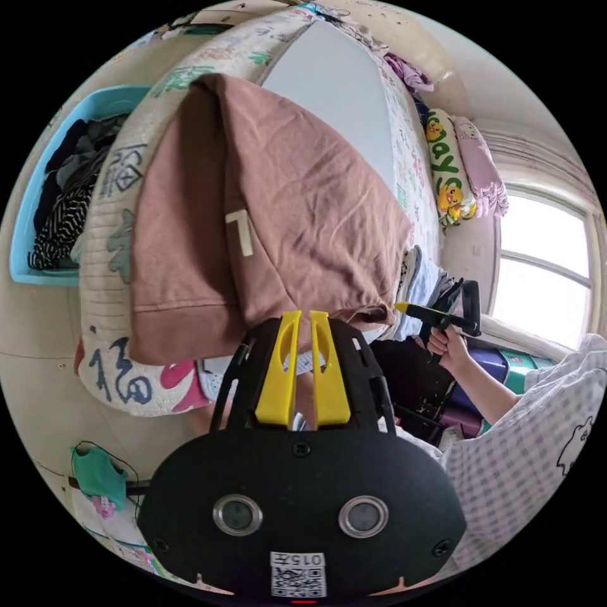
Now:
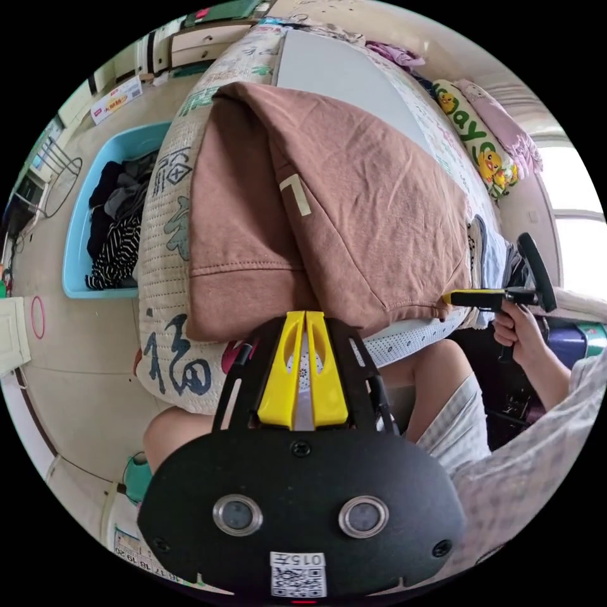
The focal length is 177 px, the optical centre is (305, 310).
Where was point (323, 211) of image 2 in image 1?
[264, 252]
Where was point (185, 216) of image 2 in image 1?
[128, 235]
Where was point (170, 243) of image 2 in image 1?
[112, 262]
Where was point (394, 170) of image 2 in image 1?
[345, 206]
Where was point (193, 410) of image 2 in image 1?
[136, 414]
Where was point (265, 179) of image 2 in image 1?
[213, 204]
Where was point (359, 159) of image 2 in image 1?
[313, 191]
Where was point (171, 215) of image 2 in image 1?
[115, 230]
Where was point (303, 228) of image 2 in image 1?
[242, 268]
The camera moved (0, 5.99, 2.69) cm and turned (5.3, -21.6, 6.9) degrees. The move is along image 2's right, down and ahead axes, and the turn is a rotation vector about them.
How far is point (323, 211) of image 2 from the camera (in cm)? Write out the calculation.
Match in image 1: (264, 252)
Lens distortion: too large to triangulate
Depth ~ 16.7 cm
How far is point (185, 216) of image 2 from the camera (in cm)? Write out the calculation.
Match in image 1: (128, 235)
Lens distortion: too large to triangulate
Depth ~ 15.7 cm
